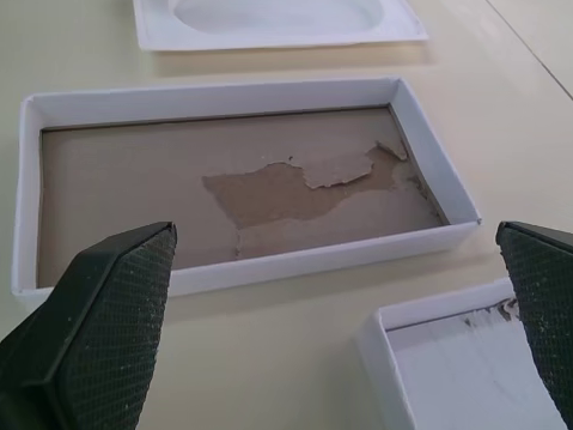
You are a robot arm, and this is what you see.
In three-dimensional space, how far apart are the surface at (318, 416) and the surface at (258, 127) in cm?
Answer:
13.8 centimetres
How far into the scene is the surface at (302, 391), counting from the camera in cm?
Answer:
17.0 centimetres
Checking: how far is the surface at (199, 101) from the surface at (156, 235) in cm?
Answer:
14.7 centimetres
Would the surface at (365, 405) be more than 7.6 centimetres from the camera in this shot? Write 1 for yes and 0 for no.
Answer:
1
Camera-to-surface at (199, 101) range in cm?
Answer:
22.8 centimetres
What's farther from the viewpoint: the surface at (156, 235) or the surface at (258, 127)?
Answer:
the surface at (258, 127)
